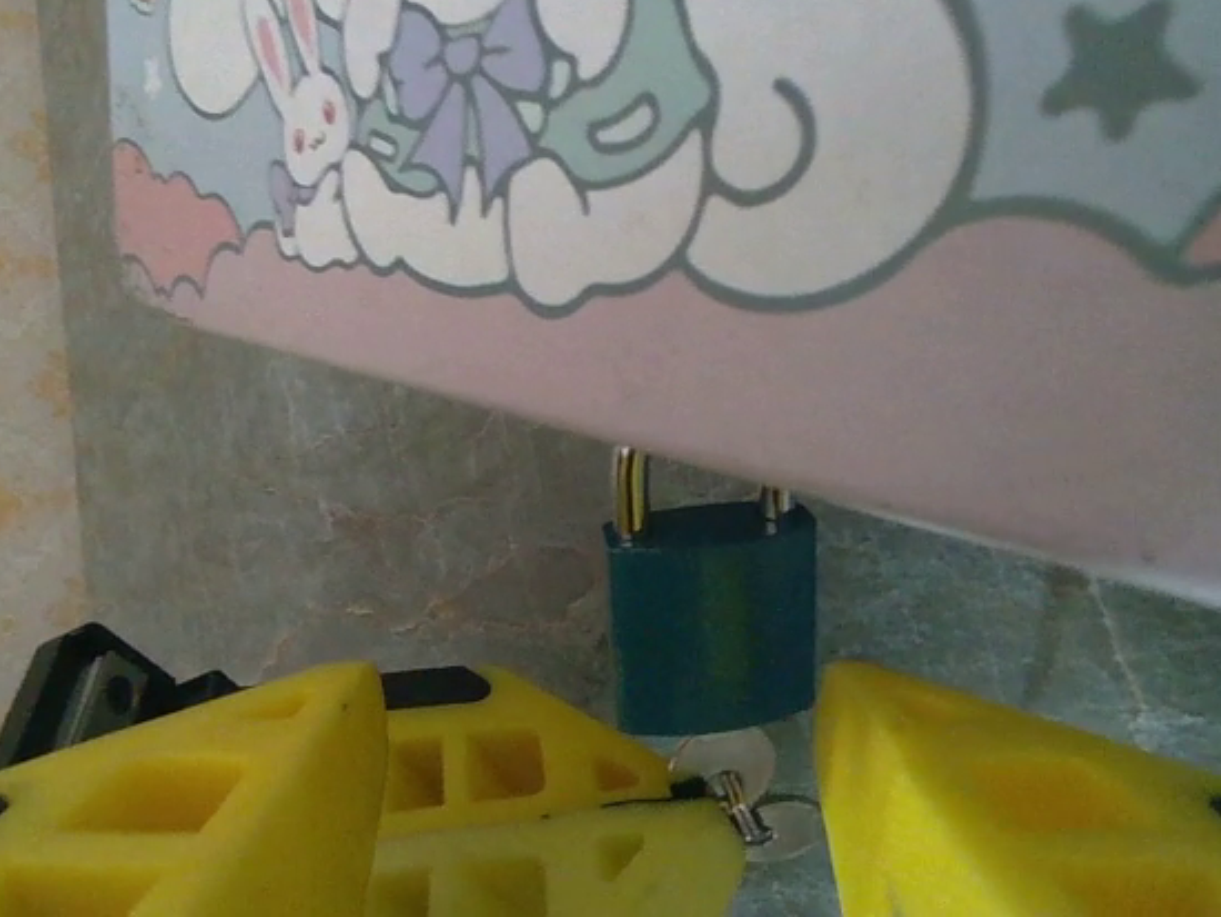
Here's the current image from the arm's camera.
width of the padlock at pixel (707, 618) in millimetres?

The padlock at pixel (707, 618) is approximately 23 millimetres in width.

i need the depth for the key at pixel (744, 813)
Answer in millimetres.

From the viewpoint of this photo, the key at pixel (744, 813) is 109 millimetres away.

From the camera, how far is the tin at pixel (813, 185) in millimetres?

From where the picture was taken, the tin at pixel (813, 185) is about 47 millimetres away.

